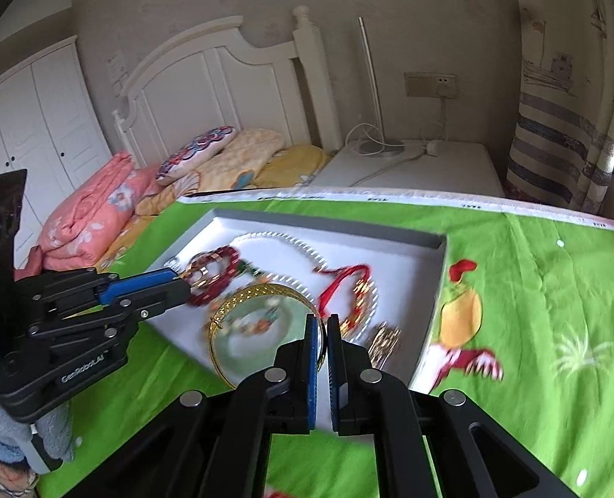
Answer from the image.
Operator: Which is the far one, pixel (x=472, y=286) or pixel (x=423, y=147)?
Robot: pixel (x=423, y=147)
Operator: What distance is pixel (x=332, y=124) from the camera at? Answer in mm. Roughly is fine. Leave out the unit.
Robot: 907
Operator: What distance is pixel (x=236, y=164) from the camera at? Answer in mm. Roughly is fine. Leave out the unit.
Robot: 860
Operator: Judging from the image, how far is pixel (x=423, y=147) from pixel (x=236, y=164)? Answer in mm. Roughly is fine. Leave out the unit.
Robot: 626
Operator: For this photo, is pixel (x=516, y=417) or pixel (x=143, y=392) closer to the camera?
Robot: pixel (x=516, y=417)
